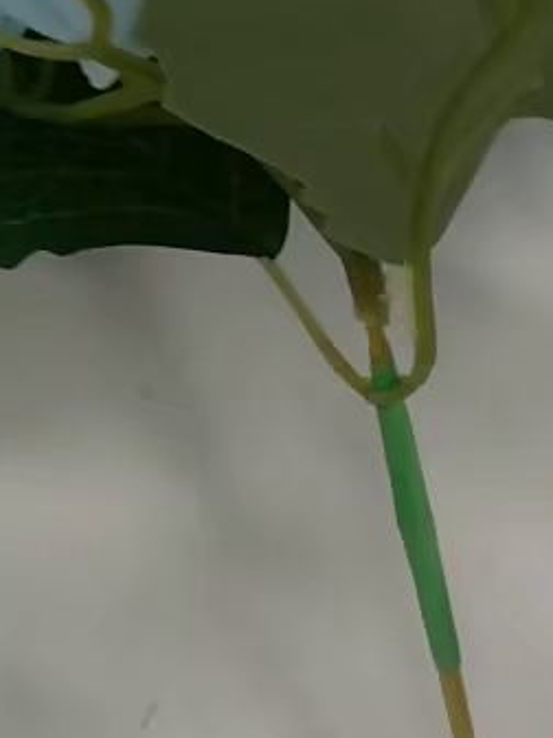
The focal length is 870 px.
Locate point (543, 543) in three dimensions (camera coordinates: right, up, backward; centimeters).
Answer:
(4.8, -3.1, -16.0)

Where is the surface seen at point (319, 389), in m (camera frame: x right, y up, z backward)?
(0.007, -0.003, -0.150)

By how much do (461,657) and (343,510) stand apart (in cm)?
3.6

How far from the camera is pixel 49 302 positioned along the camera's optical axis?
0.143 metres

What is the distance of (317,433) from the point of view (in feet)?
0.498

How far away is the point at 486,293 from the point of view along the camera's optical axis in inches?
5.93

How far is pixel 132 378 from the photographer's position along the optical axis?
146 mm

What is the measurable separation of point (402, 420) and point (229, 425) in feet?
0.099

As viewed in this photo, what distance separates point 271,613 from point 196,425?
1.42 inches

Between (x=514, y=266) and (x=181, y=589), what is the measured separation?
0.264 ft

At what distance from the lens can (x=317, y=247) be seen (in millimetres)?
147

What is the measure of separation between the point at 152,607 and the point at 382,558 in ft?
0.134

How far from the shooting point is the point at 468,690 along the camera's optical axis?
0.163 meters

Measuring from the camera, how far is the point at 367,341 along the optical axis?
0.489ft

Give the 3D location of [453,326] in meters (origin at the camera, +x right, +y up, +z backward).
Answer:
(0.031, 0.008, -0.151)

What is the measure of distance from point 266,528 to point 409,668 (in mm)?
37

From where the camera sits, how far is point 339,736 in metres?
0.162

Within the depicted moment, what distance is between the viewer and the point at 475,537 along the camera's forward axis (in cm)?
15.8
